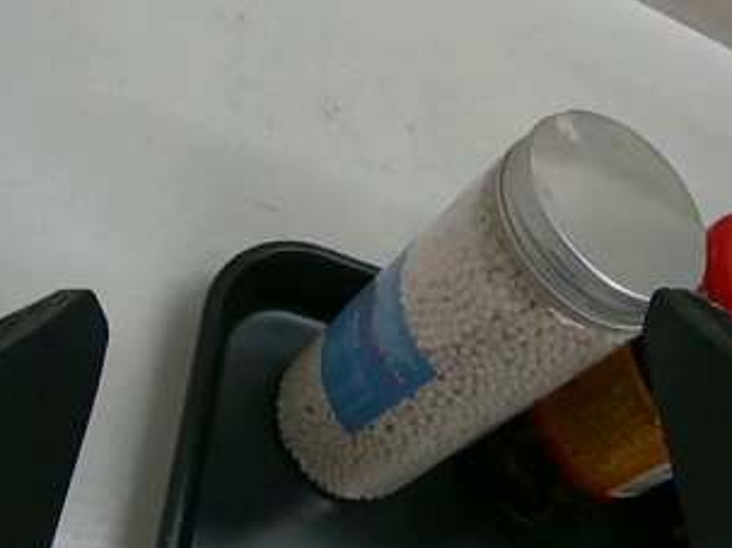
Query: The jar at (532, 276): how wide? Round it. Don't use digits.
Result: two inches
